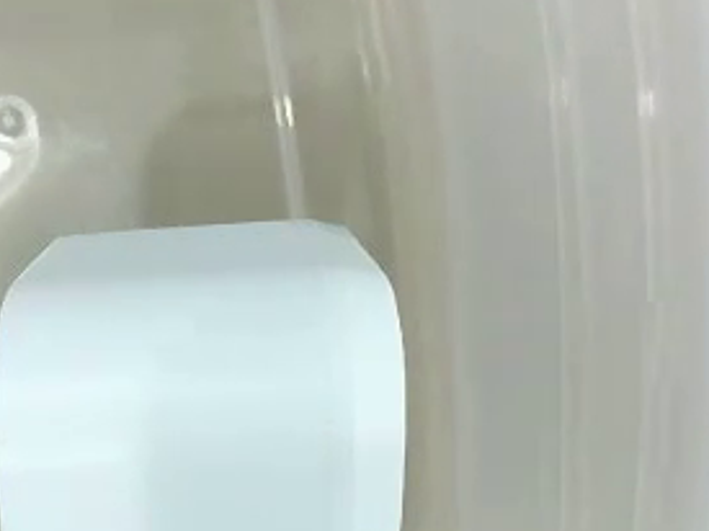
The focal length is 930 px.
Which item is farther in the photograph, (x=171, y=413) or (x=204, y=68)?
(x=204, y=68)

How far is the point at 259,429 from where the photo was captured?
0.093 m

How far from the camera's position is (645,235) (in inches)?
4.99

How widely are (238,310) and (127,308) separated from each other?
0.038ft

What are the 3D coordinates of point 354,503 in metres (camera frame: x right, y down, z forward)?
(0.000, 0.025, 0.096)

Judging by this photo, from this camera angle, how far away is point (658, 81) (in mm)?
119

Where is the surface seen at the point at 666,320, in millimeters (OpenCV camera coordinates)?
(43, 7, 126)

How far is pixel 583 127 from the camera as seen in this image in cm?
13.7

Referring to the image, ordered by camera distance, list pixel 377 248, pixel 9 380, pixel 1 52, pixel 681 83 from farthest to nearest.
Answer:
pixel 377 248, pixel 1 52, pixel 681 83, pixel 9 380

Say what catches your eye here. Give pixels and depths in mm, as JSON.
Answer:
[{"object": "bare white clock", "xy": [199, 527], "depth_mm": 94}]

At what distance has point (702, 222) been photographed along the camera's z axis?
117 mm

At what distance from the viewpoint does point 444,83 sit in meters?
0.198

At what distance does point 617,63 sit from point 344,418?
6.6cm

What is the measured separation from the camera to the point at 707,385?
0.399ft

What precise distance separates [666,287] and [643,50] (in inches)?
1.24

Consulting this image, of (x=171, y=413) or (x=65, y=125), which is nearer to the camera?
(x=171, y=413)

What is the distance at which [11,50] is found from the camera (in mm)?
189

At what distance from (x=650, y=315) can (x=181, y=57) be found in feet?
0.375
